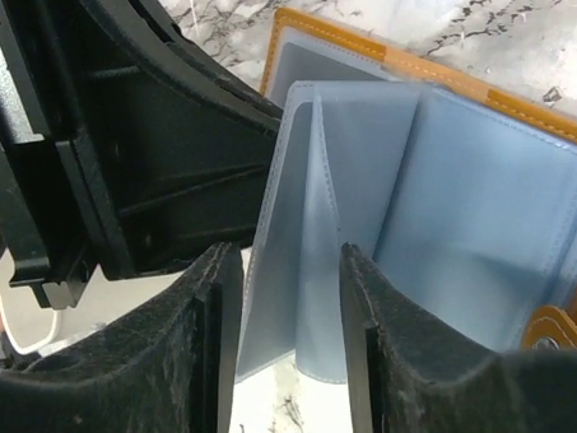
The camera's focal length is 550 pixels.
### The point at (161, 322) or the point at (26, 162), which one's closer?
The point at (161, 322).

### The point at (268, 315) or the point at (329, 7), which one's closer?
The point at (268, 315).

### The point at (566, 237) or the point at (317, 285), which one's closer?
The point at (566, 237).

